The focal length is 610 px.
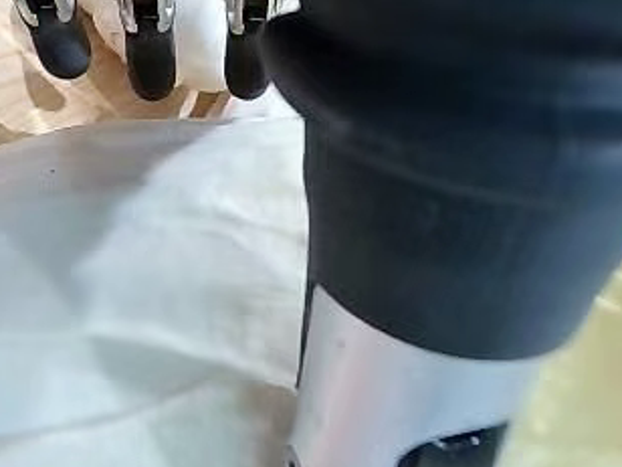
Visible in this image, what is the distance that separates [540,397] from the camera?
0.375 ft

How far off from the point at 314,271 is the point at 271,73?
2.3cm

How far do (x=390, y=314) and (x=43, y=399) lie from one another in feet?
0.237

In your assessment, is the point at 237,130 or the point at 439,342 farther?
the point at 237,130

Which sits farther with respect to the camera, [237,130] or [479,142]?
[237,130]

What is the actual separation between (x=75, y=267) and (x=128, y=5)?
0.204 feet

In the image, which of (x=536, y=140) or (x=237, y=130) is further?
(x=237, y=130)

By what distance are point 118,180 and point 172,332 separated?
3.3 cm

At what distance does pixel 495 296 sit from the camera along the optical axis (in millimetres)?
66

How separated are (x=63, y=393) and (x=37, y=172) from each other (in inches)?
1.85

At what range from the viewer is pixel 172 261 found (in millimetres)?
111

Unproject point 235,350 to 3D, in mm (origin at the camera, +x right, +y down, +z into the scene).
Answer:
(-14, 21, 109)

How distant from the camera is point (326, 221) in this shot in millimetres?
67

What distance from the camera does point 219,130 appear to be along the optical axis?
134mm

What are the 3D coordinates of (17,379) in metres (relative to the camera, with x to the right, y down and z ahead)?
(-0.054, 0.027, 0.107)

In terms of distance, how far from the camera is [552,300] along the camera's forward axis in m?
0.068

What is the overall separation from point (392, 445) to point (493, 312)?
25 millimetres

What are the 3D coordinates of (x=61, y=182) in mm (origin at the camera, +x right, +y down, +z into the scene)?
(-51, -10, 119)

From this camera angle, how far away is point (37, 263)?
0.368 feet

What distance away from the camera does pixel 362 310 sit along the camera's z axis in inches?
2.81

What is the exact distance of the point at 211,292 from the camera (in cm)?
11.0
